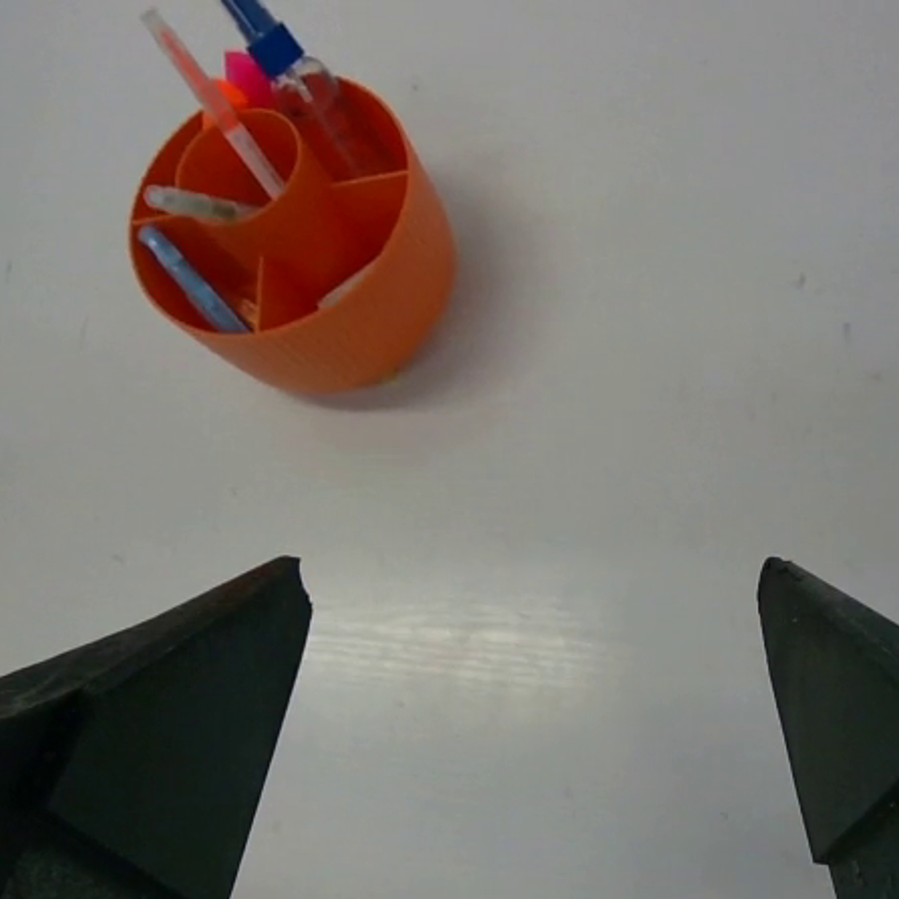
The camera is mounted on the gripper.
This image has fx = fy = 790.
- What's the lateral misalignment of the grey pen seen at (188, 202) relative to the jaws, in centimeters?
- My estimate is 15.7 cm left.
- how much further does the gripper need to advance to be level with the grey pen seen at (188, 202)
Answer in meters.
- Estimated 0.227 m.
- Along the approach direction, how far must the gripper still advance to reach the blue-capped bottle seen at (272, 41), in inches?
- The blue-capped bottle seen at (272, 41) is 11.8 in ahead.
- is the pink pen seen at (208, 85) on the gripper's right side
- no
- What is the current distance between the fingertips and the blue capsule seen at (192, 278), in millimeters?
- I estimate 325 mm.
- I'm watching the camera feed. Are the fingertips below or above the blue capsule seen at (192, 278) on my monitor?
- In the camera image, the fingertips are below the blue capsule seen at (192, 278).
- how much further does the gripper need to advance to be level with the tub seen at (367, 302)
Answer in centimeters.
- Close to 21.0 cm.
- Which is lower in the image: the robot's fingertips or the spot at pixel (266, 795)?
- The spot at pixel (266, 795) is lower in the image.
